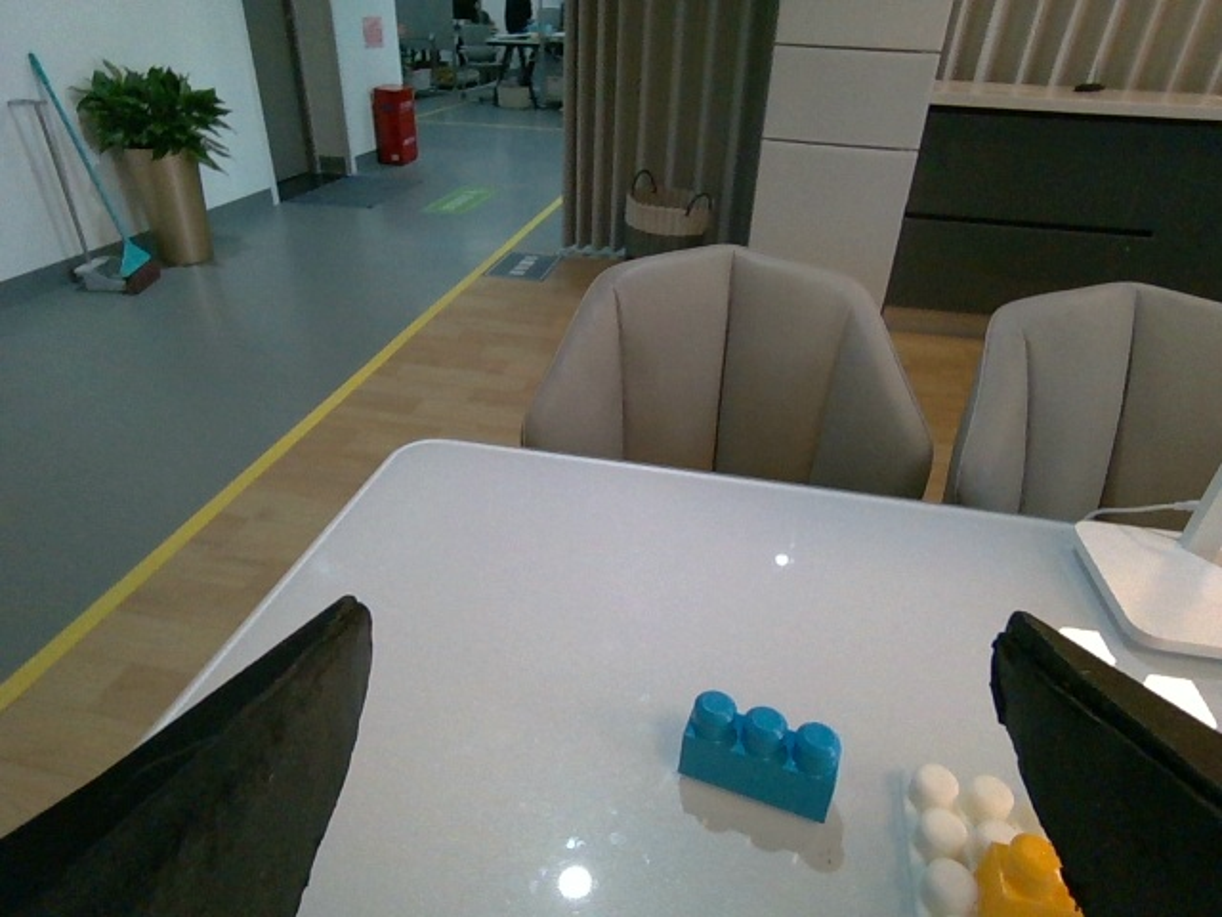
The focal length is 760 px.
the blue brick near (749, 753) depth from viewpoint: 45.4 centimetres
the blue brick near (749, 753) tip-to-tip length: 9.1 centimetres
